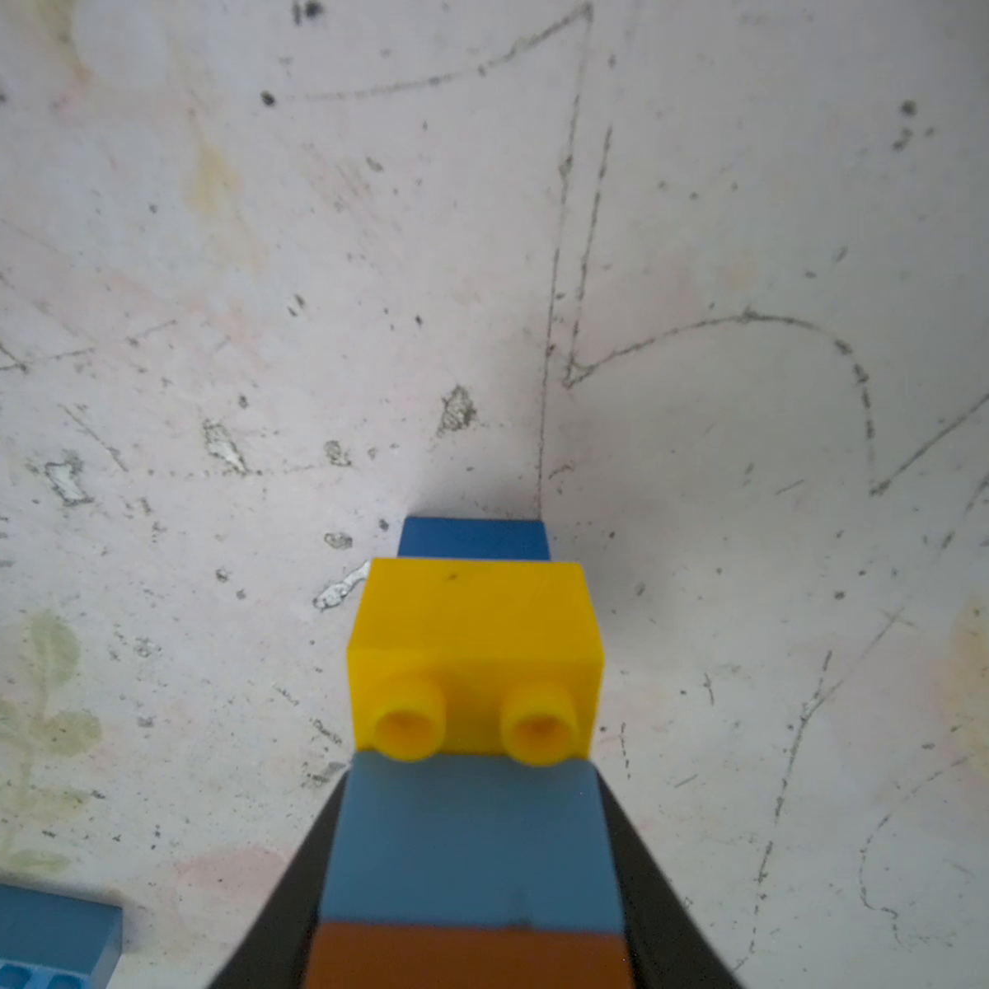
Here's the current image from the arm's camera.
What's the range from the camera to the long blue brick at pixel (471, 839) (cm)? Looks like 6.5 centimetres.
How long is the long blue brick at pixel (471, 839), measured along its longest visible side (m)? close to 0.032 metres
